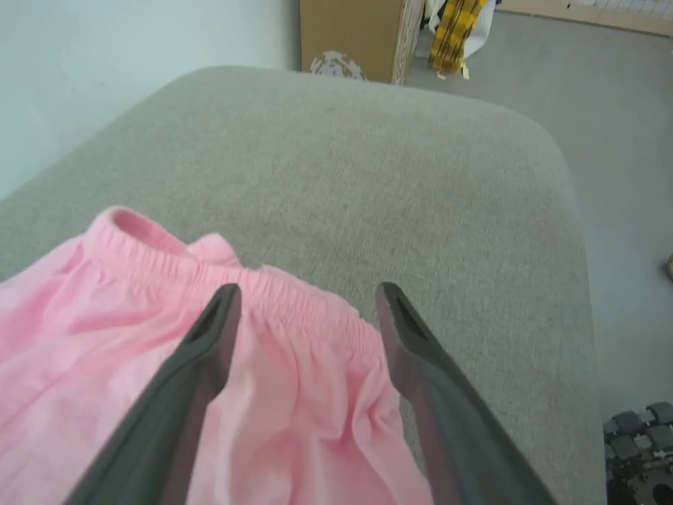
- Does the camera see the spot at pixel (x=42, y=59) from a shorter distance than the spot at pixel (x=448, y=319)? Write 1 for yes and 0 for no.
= 0
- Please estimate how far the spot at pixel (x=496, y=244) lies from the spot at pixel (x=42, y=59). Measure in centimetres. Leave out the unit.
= 53.2
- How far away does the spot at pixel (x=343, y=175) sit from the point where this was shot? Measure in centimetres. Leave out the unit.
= 27.9
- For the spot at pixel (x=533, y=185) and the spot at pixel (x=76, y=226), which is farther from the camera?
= spot at pixel (x=533, y=185)
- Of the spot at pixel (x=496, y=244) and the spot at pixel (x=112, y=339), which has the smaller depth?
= spot at pixel (x=112, y=339)
